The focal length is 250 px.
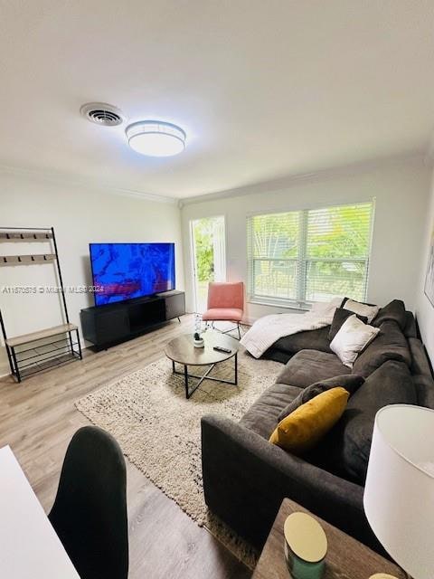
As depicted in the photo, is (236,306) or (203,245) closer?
(236,306)

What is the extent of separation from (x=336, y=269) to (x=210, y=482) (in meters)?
3.17

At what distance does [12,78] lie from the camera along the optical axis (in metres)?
1.37

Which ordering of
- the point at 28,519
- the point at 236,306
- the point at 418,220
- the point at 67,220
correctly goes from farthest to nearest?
the point at 236,306 → the point at 67,220 → the point at 418,220 → the point at 28,519

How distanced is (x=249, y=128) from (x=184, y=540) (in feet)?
9.08

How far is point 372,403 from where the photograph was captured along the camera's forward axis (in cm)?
124

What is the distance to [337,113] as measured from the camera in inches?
72.1

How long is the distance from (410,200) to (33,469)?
445 cm

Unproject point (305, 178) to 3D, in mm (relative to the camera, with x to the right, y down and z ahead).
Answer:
(1267, -1592, 3592)

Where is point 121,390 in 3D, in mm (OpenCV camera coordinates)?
(-1009, 1066, 2643)

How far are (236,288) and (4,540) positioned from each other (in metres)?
3.72

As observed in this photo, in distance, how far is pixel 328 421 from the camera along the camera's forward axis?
1122 millimetres

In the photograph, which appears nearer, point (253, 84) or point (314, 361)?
point (253, 84)

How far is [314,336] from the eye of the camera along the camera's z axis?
9.53 ft

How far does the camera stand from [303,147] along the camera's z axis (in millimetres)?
2514

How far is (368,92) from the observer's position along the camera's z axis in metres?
1.57

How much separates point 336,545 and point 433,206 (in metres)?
2.84

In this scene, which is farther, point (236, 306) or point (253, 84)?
point (236, 306)

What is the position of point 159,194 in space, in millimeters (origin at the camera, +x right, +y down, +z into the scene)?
(-1043, -1733, 4539)

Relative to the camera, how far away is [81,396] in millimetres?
2580

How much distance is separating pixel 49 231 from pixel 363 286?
4.32 meters

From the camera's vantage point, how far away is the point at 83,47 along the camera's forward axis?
1.19m

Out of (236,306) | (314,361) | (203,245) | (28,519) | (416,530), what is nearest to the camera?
(416,530)
